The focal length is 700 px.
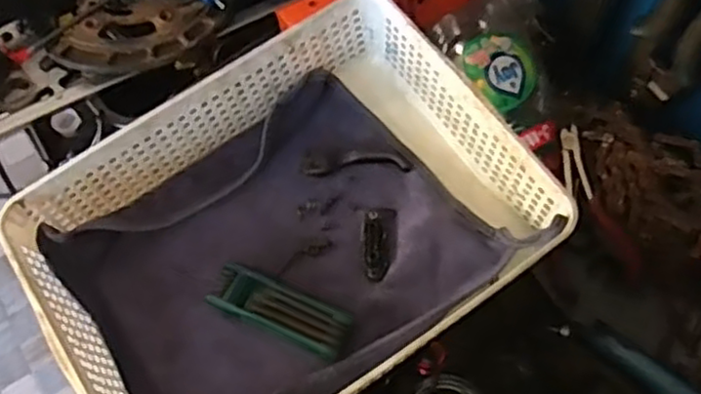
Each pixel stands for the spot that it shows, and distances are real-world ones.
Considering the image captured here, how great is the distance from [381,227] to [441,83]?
11.9 centimetres

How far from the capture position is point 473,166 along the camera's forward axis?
1.798 ft

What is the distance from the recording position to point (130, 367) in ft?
1.664

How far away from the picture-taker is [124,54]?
1.733 feet

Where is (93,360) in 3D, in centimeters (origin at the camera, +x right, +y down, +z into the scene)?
(-17.6, 11.2, 47.9)

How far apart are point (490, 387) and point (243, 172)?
0.253 metres

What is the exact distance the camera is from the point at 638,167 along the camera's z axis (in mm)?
541

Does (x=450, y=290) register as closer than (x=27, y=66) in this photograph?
Yes

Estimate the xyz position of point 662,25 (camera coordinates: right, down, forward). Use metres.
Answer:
(0.207, -0.114, 0.465)

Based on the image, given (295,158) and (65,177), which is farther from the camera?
(295,158)

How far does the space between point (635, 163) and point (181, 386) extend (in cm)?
38.1

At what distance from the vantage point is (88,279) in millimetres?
535

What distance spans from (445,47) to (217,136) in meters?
0.198

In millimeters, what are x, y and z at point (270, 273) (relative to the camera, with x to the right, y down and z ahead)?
(-60, 58, 531)

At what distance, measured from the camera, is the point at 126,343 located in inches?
20.44

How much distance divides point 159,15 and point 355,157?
0.619 ft

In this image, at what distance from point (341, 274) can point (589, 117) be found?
23.6 cm

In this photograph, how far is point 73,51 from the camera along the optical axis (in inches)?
21.03

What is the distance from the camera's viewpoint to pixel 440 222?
0.515m

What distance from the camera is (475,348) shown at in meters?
0.536
